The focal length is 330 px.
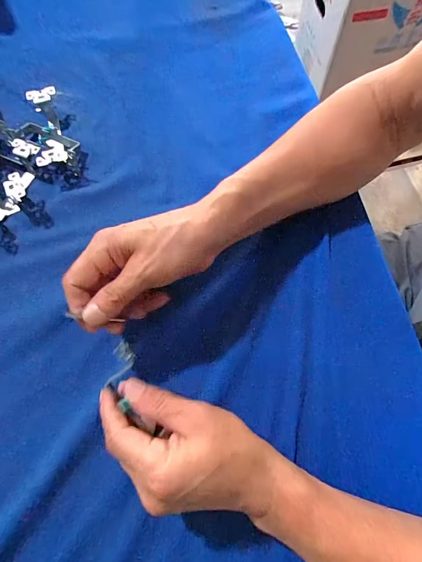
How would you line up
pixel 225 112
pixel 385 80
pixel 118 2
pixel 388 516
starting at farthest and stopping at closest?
1. pixel 118 2
2. pixel 225 112
3. pixel 385 80
4. pixel 388 516

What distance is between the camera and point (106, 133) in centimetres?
39.3

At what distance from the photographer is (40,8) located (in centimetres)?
47.9

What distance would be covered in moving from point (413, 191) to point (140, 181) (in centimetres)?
99.6

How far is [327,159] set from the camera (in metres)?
0.320

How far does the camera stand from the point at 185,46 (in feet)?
1.434

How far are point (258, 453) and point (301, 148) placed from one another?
266 millimetres

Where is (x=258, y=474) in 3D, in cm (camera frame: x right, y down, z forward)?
(3.2, 13.4, 23.0)

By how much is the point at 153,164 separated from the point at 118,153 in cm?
4.2

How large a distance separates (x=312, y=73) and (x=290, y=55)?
73.0 centimetres

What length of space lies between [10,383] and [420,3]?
46.02 inches

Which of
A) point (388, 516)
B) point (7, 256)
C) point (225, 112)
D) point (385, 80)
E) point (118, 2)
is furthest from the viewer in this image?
point (118, 2)

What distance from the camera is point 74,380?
1.015 feet

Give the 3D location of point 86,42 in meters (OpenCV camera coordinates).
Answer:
(-0.168, -0.321, 0.448)

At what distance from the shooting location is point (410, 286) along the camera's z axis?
415 millimetres

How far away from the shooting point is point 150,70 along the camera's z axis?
16.60 inches

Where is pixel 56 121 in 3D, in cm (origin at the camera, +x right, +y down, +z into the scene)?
(-18.5, -19.0, 39.8)

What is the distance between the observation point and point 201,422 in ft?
0.781

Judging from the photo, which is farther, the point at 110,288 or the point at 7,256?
the point at 7,256

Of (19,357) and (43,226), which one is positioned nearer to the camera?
(19,357)

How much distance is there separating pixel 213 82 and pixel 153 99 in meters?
0.082

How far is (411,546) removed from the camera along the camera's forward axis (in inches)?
8.90

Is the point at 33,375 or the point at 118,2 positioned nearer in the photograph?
the point at 33,375
